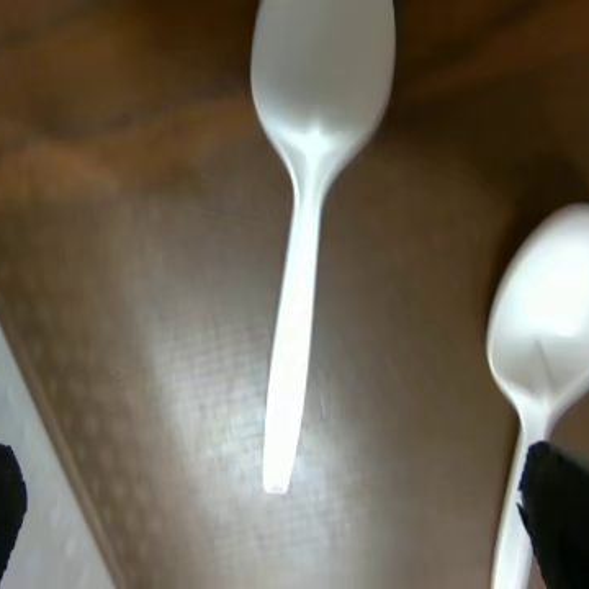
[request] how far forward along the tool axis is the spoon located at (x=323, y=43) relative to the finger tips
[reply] Approximately 8.2 cm.
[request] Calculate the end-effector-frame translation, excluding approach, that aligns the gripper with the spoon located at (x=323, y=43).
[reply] 1.6 cm to the right and 7.3 cm up.
